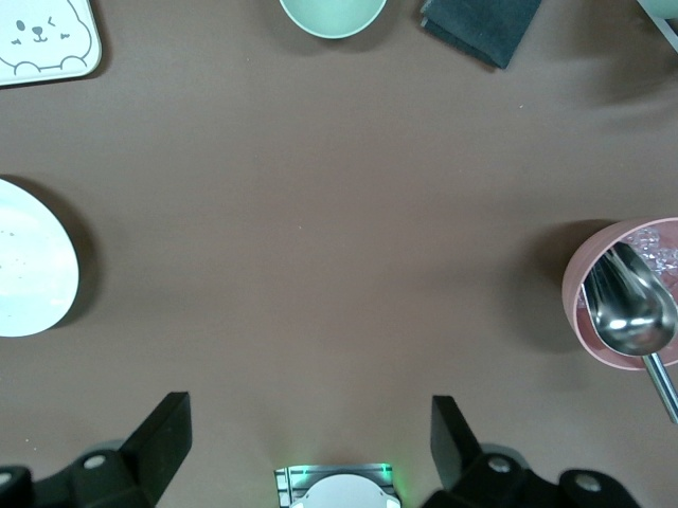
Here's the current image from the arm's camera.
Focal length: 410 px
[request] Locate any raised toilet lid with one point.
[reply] I can't tell, because I don't see any raised toilet lid.
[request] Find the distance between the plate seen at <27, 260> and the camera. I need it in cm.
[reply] About 55.2 centimeters.
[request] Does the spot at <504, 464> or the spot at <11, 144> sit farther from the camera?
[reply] The spot at <11, 144>.
